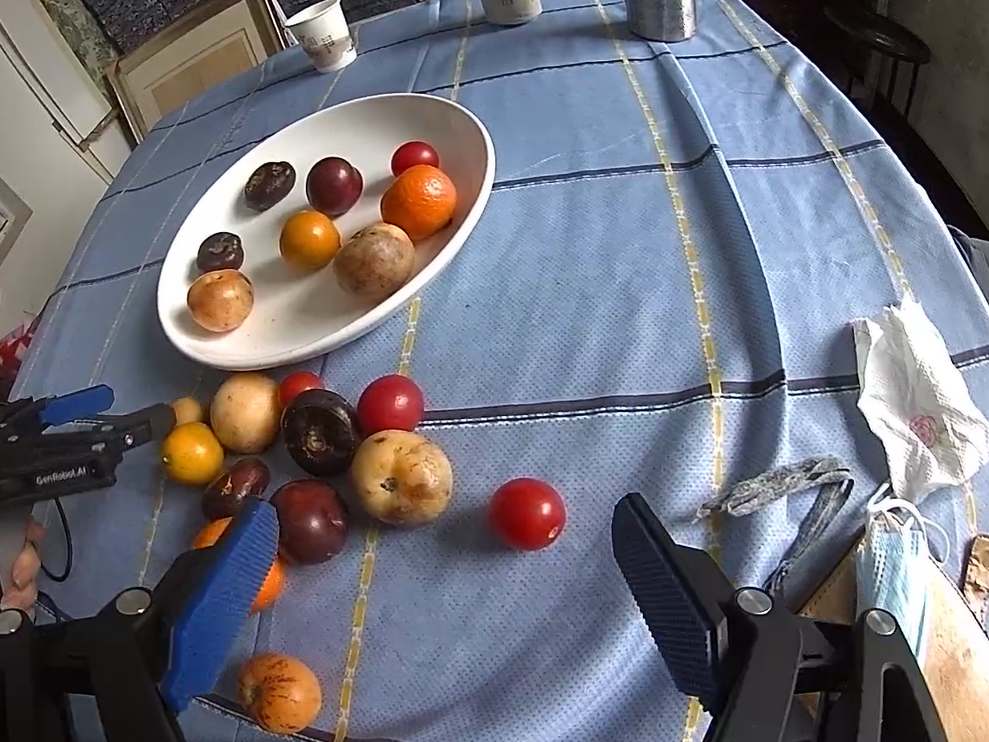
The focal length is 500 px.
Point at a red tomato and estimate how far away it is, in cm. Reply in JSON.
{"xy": [526, 512], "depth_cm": 18.1}
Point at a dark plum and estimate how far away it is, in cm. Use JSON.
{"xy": [311, 518], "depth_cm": 20.0}
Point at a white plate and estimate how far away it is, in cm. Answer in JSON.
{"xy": [452, 126], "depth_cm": 31.9}
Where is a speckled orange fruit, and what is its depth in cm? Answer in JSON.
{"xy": [278, 691], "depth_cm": 16.5}
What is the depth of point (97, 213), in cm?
52.8
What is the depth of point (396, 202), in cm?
26.4
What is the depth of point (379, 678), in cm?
18.5
